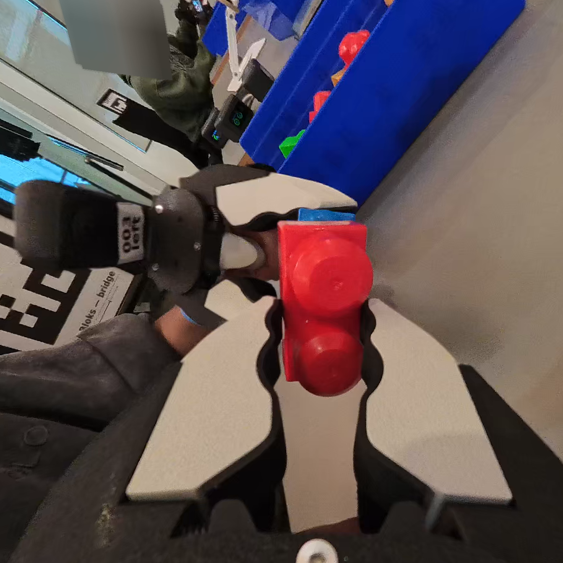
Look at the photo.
The scene depth at the red block at [324, 309] is 111 mm.
The z-distance from the camera to the point at [462, 362] is 206 mm.
Measured from the camera, the point at [548, 81] is 256 mm away.
Comparing the point at [353, 69] with the point at [275, 60], the object at greater depth is the point at [275, 60].
Measured in 3D, the distance from the red block at [324, 309] to the point at [248, 175] is 142 mm.
The point at [239, 451] and the point at [248, 175] differ in depth, and the closer of them is the point at [239, 451].
In this image, the depth of the point at [36, 254] is roughly 188 mm.
